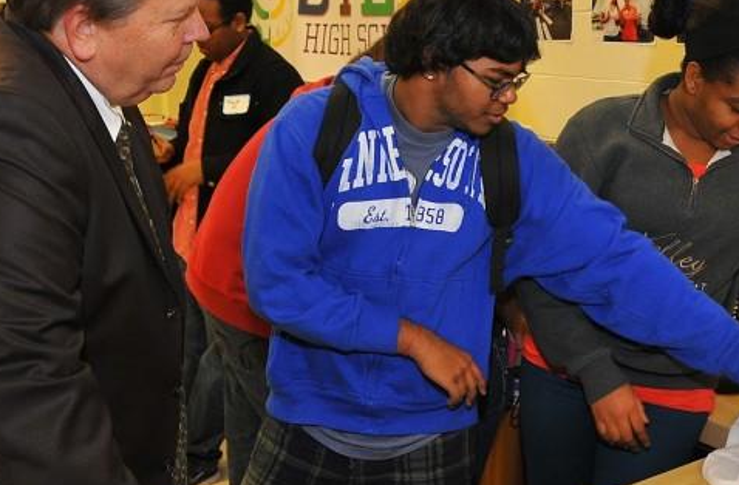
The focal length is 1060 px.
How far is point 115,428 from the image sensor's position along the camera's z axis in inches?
48.8

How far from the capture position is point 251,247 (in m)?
1.57

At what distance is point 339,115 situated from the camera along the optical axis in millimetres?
1567

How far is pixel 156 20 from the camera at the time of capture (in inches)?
46.1

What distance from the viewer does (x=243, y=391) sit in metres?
2.50

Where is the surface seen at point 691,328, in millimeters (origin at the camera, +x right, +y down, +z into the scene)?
(507, 135, 1617)

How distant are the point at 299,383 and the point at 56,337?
0.66 m

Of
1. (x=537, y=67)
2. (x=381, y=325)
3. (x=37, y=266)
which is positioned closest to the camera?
(x=37, y=266)

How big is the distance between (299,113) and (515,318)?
0.68m

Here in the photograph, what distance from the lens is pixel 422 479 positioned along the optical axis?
5.48 feet

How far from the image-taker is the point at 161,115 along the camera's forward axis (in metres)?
5.82

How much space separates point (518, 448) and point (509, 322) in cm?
41

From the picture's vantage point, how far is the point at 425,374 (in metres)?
1.54

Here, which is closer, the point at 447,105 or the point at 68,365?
the point at 68,365

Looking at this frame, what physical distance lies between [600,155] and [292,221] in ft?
1.92

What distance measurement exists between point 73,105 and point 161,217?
231 millimetres

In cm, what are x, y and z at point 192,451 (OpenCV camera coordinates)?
(-54, 65, 336)

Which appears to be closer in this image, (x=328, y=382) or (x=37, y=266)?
(x=37, y=266)

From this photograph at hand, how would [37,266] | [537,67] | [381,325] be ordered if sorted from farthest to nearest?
[537,67] > [381,325] > [37,266]

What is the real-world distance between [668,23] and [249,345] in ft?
3.64

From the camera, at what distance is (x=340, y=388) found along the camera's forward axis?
1634 mm

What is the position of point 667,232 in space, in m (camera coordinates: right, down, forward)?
(0.51, -0.02, 1.78)

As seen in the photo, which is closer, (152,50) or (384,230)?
(152,50)
